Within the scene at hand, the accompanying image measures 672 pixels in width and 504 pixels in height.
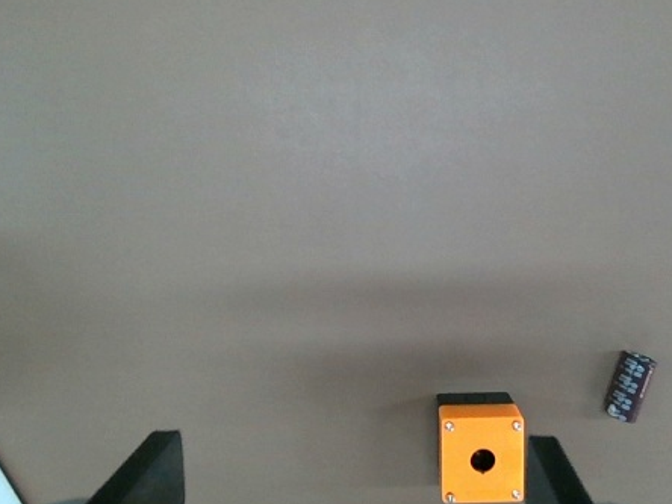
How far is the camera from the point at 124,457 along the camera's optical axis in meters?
0.604

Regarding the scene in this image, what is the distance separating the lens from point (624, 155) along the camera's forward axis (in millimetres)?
521

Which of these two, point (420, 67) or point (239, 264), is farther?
point (239, 264)

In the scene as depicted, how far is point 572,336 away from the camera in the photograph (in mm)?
546

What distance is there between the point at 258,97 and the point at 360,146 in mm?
105

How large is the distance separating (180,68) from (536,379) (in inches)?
17.57

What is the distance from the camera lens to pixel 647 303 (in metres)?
0.535

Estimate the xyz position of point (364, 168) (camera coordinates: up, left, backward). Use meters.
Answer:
(0.078, -0.027, -0.547)

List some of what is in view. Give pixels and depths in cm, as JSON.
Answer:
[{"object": "small dark cylinder", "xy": [633, 388], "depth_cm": 52.1}, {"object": "orange box", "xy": [482, 450], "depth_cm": 52.2}]

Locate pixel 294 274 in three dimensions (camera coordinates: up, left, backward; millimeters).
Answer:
(-21, 38, -565)

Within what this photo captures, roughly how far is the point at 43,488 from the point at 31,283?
20.5 cm

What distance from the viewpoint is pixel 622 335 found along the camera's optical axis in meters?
0.541

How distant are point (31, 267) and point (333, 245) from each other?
0.290 m

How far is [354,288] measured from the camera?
561mm

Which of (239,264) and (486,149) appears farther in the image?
(239,264)

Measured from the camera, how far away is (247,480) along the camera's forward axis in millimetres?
596

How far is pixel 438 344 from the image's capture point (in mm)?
560
